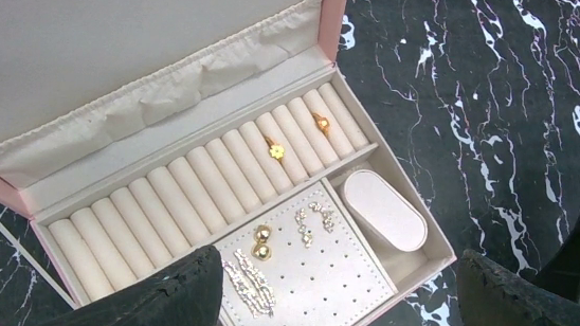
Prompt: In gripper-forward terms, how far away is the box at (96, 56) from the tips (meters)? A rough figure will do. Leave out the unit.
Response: 0.12

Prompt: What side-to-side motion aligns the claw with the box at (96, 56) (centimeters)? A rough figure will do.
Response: 12 to the left

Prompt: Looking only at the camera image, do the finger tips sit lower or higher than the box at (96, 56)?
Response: lower

